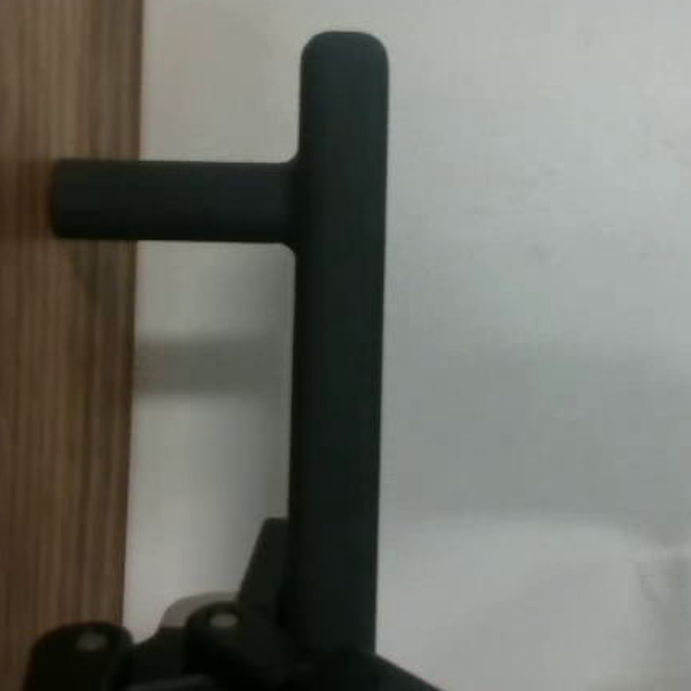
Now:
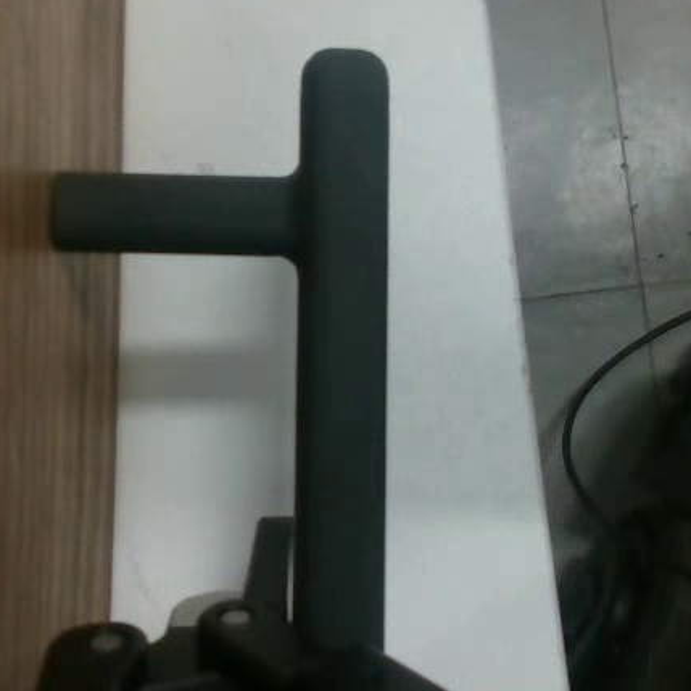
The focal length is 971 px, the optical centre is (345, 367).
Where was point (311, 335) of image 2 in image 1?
moved
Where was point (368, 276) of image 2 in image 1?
moved
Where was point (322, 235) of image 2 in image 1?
moved
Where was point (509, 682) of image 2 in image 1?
out of view
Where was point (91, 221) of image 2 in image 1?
moved
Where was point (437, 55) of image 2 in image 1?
out of view
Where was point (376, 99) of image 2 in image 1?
moved
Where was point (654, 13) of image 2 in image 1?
out of view
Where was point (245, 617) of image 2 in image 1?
on the gripper
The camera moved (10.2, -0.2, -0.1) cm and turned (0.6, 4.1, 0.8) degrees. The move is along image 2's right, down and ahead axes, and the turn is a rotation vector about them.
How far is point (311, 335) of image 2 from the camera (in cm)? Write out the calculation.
Match in image 1: it moved, so can't triangulate
Depth by eye: about 13.2 cm
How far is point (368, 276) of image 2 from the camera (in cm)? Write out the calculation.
Match in image 1: it moved, so can't triangulate
Depth by eye: about 13.3 cm
